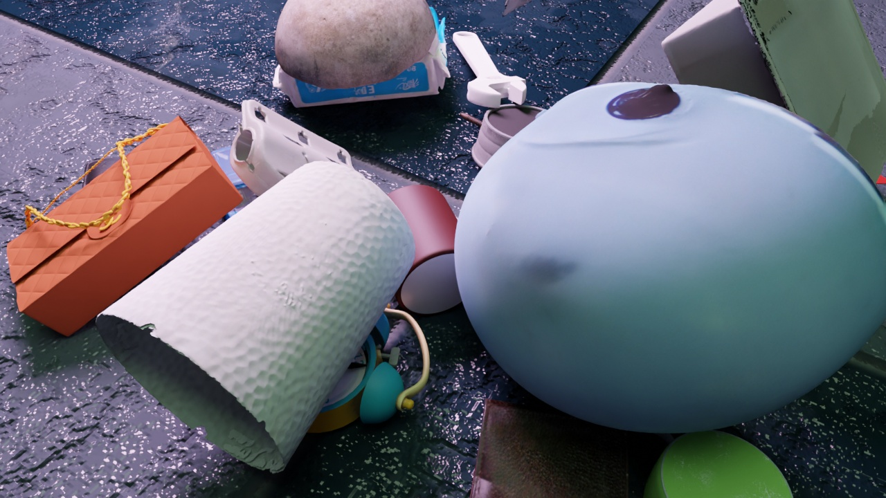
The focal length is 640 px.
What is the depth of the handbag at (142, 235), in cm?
51.0
